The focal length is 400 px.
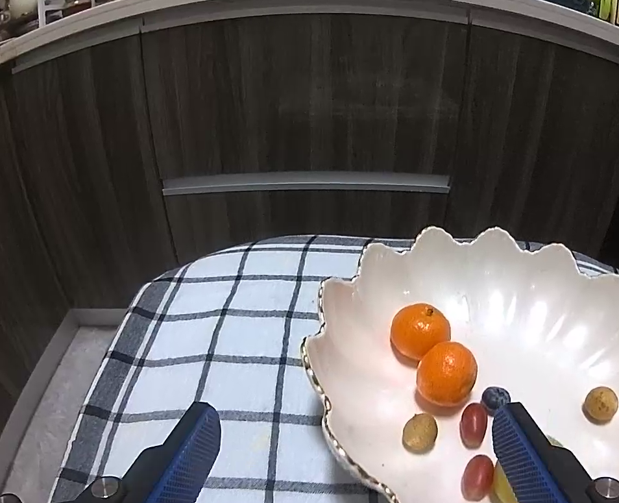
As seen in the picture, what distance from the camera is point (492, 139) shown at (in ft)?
2.289

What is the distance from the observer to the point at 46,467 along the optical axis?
64.9 cm

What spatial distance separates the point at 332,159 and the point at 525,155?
0.387 metres

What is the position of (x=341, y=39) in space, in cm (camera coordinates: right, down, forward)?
(4.5, -36.9, 62.3)

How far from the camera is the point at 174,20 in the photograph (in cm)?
60.5

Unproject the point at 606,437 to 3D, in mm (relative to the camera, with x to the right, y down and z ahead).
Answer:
(211, 128, 203)

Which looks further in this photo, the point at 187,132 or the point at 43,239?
the point at 43,239

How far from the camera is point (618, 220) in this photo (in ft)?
2.252

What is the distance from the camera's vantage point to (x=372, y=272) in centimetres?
30.9

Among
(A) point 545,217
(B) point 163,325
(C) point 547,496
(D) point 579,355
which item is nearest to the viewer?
(C) point 547,496

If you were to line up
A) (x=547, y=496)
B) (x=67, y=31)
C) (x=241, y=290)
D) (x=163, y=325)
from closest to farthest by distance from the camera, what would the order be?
(x=547, y=496) < (x=163, y=325) < (x=241, y=290) < (x=67, y=31)

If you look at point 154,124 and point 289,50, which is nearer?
point 289,50

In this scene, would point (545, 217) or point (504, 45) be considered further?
point (545, 217)

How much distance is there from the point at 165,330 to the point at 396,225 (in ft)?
1.914

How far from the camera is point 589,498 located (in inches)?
2.14

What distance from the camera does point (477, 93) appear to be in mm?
652

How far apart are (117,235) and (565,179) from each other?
100.2 centimetres

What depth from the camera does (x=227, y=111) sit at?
27.65 inches

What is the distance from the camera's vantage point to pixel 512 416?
0.091 meters

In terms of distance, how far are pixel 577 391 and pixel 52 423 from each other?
3.355ft

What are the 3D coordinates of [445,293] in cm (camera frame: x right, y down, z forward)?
(11.7, 3.5, 32.9)

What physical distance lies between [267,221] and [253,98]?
0.840 feet

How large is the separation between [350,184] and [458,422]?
583 millimetres
